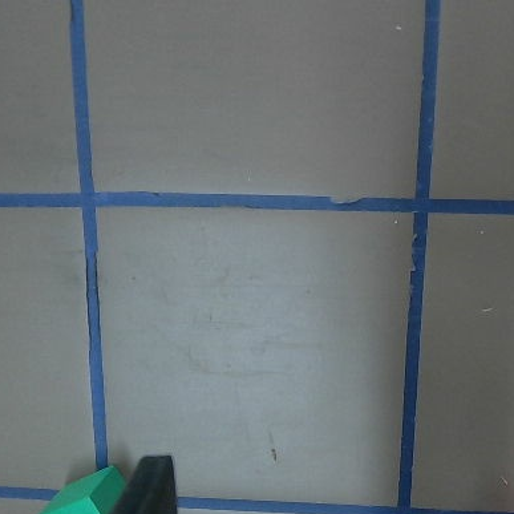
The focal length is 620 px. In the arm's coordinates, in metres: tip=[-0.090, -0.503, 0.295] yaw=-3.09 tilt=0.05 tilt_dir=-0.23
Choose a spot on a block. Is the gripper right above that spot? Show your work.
Block: pixel (83, 505)
Going straight down, the gripper lands at: (359, 291)
Offset right in the image ≈ -0.201 m
Offset up in the image ≈ -0.149 m
Image right, in the arm's axes = (cos(yaw), sin(yaw)) = (cos(-3.09), sin(-3.09)) = (-0.999, -0.052)
Image up, in the arm's axes = (-sin(yaw), cos(yaw)) = (0.052, -0.999)
Move = offset right · image right + offset up · image up = -0.201 · (-0.999, -0.052) + (-0.149) · (0.052, -0.999) = (0.193, 0.159) m
Goal = tip + move = (-0.090, -0.503) + (0.193, 0.159) = (0.103, -0.344) m
Length of the move = √(0.193² + 0.159²) = 0.250 m
Lined up (within 0.02 m)? 0.250 ≥ 0.02, so no
